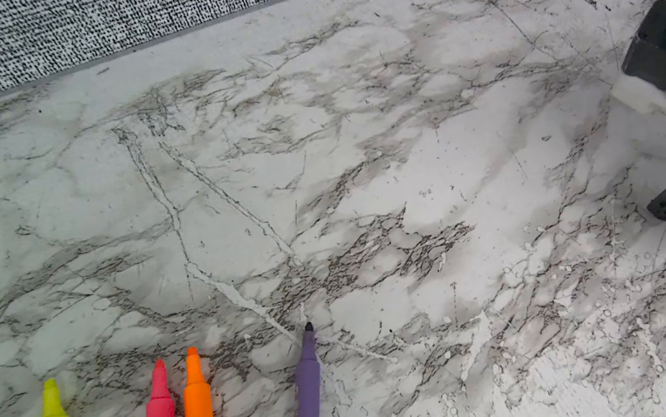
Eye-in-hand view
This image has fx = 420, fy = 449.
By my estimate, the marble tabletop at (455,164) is 35.0 centimetres from the camera.
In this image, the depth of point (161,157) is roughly 39.2 centimetres.
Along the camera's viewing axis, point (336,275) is 31.2 centimetres out.
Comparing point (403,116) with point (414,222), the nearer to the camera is point (414,222).
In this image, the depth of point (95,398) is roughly 29.4 centimetres.
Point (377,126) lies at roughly 38.1 centimetres from the camera.
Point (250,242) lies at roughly 33.7 centimetres from the camera.
